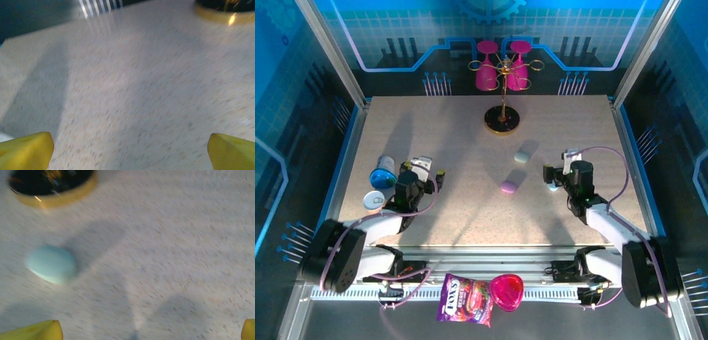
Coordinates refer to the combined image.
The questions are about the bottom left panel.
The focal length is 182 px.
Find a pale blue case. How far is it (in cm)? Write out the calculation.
Position in the image: (50, 264)
Edge pixels: (33, 251), (73, 276)
Span in pixels = √((73 − 33)² + (276 − 251)²) = 47 px
Actual span ≈ 5.6 cm
Depth = focal length × actual span ÷ span in pixels = 182 × 5.6 ÷ 47 = 21.7 cm
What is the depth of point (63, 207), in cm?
30.5
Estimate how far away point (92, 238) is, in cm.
26.7
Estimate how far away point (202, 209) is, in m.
0.307
